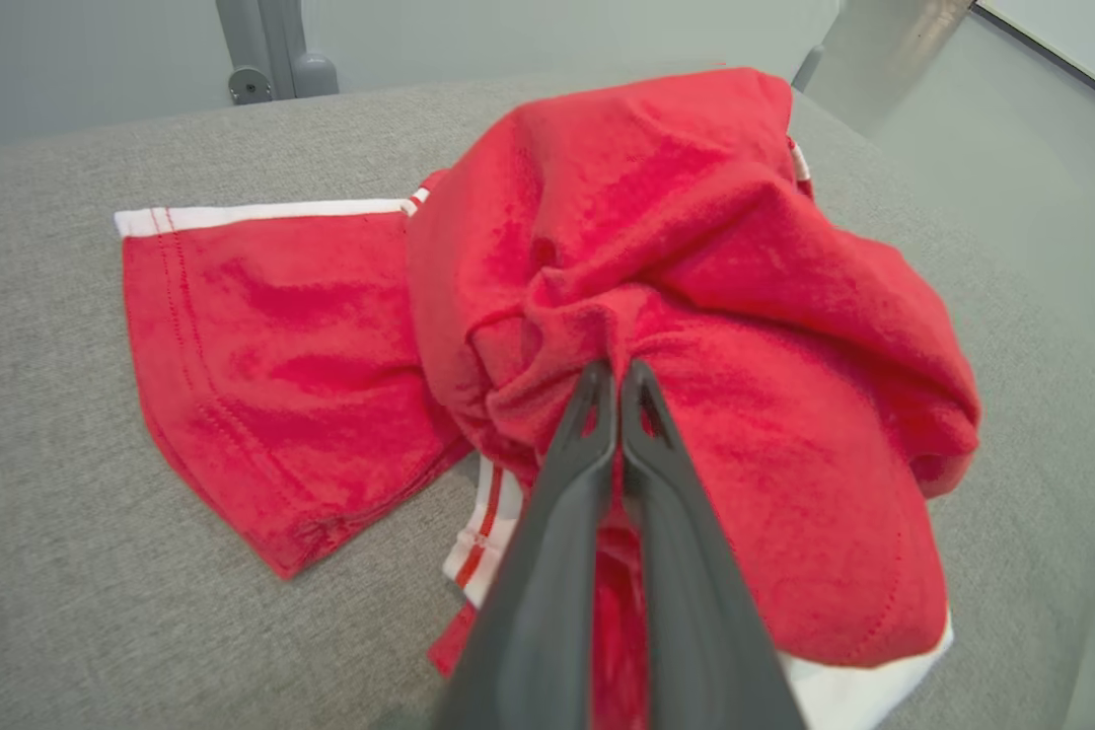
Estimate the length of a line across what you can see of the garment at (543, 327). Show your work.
Actual span: about 27.6 cm
Opposite edges: (125, 259), (976, 398)
Apparent span = sqrt((976 - 125)^2 + (398 - 259)^2) = 862 px
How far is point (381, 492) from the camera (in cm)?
14.1
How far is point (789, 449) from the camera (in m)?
0.11
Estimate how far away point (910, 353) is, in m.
0.12
